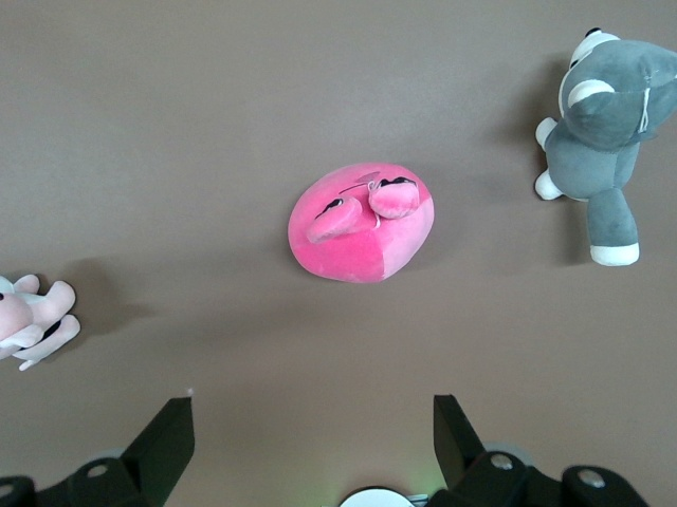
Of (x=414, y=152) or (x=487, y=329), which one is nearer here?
(x=414, y=152)

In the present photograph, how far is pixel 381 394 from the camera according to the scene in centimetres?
65.3

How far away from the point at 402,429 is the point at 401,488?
113mm

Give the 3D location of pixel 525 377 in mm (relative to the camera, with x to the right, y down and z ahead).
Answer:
(291, 194, 642)

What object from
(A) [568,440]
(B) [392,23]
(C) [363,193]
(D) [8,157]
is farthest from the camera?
(A) [568,440]

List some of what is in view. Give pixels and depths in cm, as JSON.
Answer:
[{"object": "pale pink plush", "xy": [33, 316], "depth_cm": 54.4}, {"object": "pink toy", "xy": [363, 224], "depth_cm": 44.1}, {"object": "grey husky plush", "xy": [605, 117], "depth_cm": 42.7}]

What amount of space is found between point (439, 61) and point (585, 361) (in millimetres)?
503

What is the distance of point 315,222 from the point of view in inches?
16.47

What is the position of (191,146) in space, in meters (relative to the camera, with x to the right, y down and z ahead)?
(-0.213, -0.156, 0.582)

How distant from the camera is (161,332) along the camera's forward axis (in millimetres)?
641

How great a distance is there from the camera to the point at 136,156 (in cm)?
58.7

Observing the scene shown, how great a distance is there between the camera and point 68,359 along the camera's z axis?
25.72 inches

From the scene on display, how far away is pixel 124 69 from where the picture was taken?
562 millimetres

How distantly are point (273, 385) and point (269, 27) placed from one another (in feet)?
1.727

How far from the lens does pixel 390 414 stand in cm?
66.0

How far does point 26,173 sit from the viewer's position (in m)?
0.594

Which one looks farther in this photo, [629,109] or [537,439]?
[537,439]

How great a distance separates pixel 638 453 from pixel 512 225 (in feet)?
1.452
